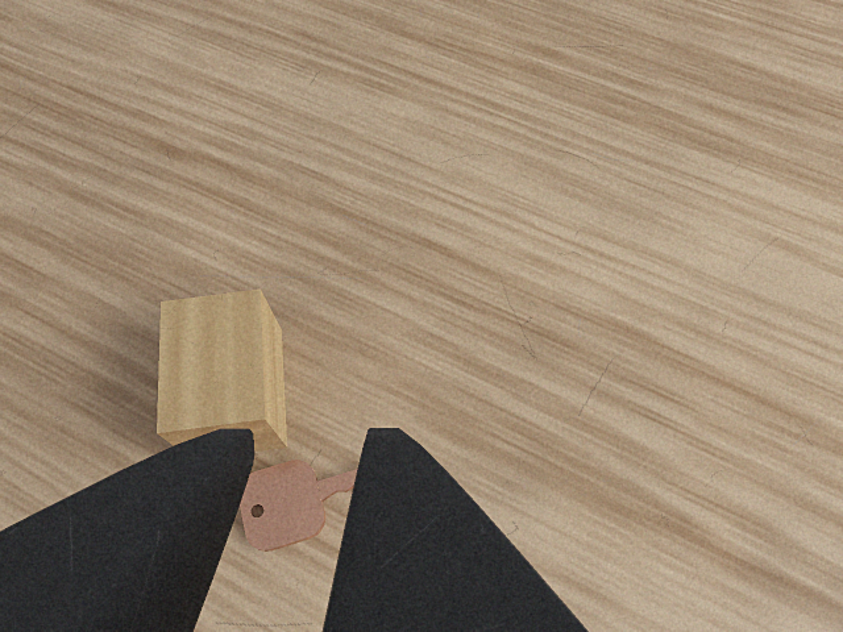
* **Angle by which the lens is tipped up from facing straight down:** 25 degrees
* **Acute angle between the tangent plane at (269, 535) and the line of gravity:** 90 degrees
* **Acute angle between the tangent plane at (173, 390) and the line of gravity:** 90 degrees
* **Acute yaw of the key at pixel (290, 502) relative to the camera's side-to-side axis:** 17 degrees
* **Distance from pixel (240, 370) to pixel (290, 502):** 45 millimeters
